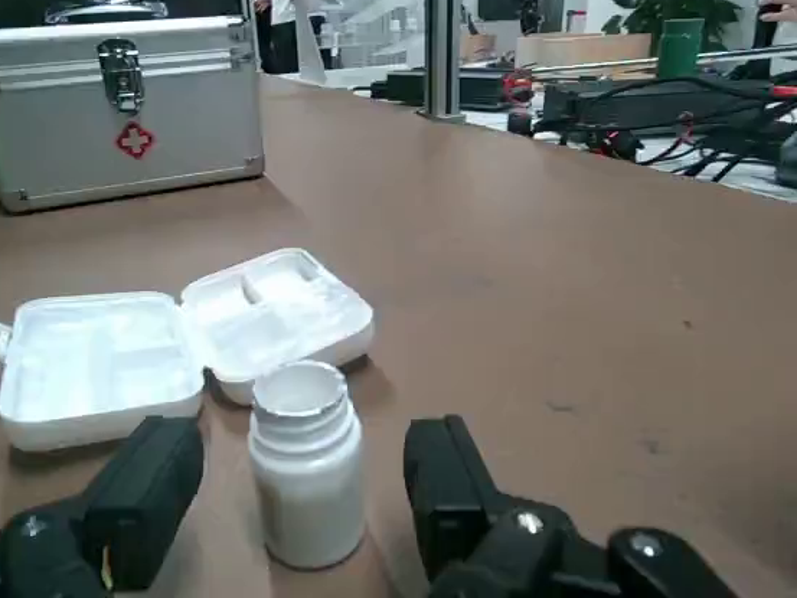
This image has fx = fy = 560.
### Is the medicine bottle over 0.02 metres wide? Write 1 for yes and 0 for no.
1

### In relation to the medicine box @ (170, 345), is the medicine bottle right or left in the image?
right

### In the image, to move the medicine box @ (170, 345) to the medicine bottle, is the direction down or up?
down

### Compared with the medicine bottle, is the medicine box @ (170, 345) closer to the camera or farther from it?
farther

